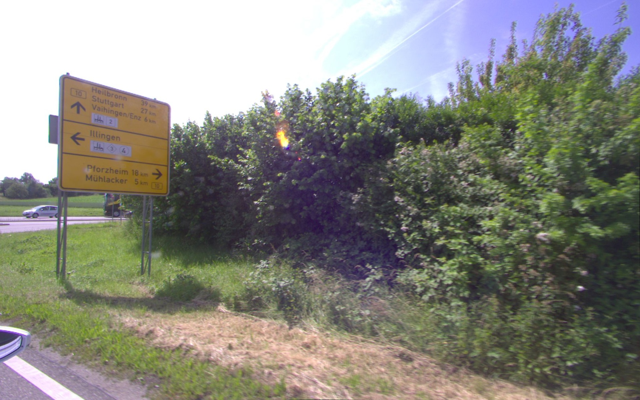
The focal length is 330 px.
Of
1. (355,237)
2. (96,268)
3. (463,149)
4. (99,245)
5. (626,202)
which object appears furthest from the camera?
(99,245)

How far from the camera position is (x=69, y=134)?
7380 mm

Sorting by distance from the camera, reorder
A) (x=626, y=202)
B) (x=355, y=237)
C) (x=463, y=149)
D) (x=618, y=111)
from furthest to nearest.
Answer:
1. (x=355, y=237)
2. (x=463, y=149)
3. (x=618, y=111)
4. (x=626, y=202)

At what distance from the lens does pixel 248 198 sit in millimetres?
10773

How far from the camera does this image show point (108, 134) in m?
8.00

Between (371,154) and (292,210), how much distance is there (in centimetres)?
326

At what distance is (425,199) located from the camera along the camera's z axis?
635 cm

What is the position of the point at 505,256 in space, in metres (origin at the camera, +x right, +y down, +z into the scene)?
(2.64, 0.69, 4.68)

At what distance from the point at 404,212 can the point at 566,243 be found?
266 centimetres

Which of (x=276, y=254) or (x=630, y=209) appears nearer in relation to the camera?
(x=630, y=209)

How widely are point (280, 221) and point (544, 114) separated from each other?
6.60 meters

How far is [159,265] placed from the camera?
934 centimetres

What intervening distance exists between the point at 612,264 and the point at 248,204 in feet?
30.7

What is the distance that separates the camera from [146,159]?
871 centimetres

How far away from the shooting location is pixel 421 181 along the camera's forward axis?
648cm

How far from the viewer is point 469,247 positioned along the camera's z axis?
5060 mm

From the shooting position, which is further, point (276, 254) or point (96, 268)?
point (96, 268)

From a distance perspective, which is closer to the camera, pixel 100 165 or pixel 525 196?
pixel 525 196

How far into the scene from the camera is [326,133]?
7.83 meters

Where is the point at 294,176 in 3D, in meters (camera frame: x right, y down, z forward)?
(-0.63, -0.68, 7.96)

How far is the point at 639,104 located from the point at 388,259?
175 inches

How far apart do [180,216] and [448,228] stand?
889 cm

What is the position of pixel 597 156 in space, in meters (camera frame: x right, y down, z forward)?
(3.98, -0.69, 4.70)
